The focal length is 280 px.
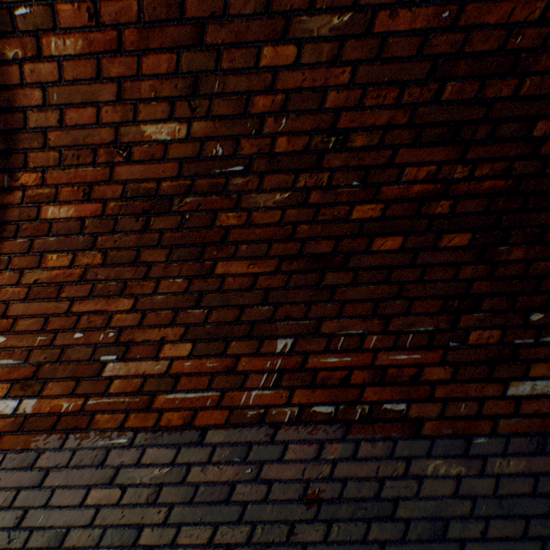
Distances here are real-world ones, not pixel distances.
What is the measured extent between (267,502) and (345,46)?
206cm

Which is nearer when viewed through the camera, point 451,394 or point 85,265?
point 451,394

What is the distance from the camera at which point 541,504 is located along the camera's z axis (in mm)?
1240

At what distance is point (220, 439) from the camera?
1349 mm

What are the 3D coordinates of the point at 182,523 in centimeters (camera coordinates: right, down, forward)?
(-43, 115, 128)

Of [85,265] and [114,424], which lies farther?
[85,265]

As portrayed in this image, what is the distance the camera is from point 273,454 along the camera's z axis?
1.33 metres

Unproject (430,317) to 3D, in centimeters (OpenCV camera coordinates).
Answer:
(80, 22, 141)

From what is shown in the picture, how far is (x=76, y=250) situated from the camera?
4.82 ft

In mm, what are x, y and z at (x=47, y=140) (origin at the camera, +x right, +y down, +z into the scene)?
(-1104, -653, 1336)

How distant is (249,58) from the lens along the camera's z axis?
46.9 inches

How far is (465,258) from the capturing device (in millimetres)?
1421

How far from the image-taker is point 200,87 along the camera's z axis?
124cm

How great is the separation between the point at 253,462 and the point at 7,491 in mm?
1202

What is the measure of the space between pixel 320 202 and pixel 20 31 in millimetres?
1466

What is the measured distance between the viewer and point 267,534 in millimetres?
1255

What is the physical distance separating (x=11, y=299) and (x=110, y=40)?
54.2 inches

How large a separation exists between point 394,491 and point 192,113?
78.3 inches

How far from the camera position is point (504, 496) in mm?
1252

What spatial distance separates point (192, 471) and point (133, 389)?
0.49m
